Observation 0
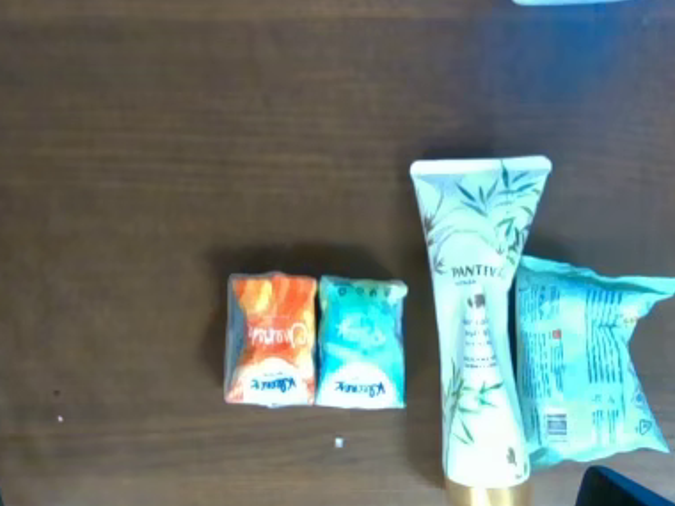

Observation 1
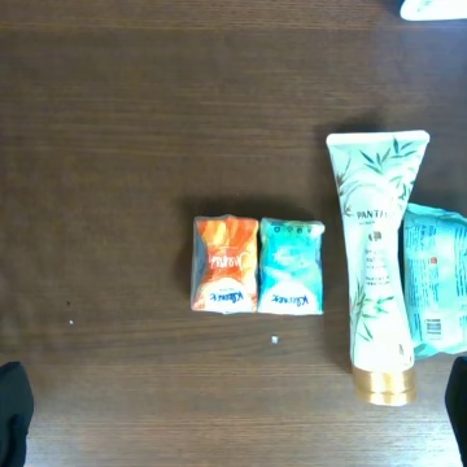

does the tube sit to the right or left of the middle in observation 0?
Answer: right
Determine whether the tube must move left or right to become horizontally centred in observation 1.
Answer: left
